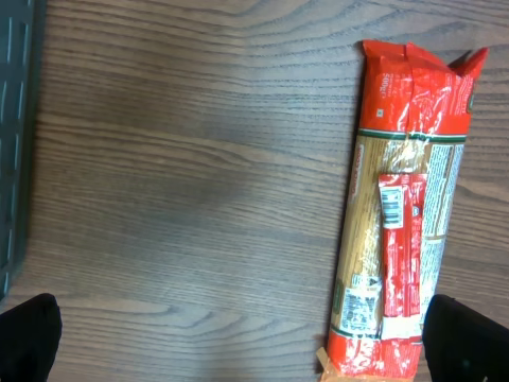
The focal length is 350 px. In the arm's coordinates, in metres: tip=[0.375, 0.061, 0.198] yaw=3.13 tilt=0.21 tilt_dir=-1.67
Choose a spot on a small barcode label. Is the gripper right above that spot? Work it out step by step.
Small barcode label: at (391, 192)
Where the gripper would land: (231, 172)
Offset right in the image ≈ 0.120 m
Offset up in the image ≈ -0.006 m
Image right, in the arm's axes = (cos(yaw), sin(yaw)) = (cos(3.13), sin(3.13)) = (-1.000, 0.012)
Image up, in the arm's axes = (-sin(yaw), cos(yaw)) = (-0.012, -1.000)
Move = offset right × image right + offset up × image up = 0.120 × (-1.000, 0.012) + (-0.006) × (-0.012, -1.000) = (-0.120, 0.007) m
New position = tip + move = (0.375, 0.061) + (-0.120, 0.007) = (0.255, 0.068) m
Length of the move = √((-0.120)² + 0.007²) = 0.120 m
Lined up (within 0.02 m)? 0.120 ≥ 0.02, so no
